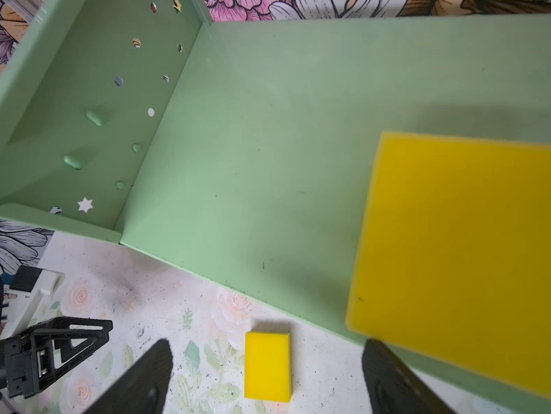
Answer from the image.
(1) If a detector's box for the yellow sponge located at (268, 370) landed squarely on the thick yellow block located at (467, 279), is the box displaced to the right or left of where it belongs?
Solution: right
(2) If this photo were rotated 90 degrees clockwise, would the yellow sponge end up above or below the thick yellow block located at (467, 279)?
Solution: above
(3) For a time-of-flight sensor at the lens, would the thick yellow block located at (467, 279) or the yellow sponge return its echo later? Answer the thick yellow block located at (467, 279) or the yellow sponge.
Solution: the yellow sponge
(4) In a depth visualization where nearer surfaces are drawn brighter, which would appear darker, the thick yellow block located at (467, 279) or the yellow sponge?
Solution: the yellow sponge
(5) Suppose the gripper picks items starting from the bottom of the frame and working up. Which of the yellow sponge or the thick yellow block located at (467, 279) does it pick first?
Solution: the yellow sponge
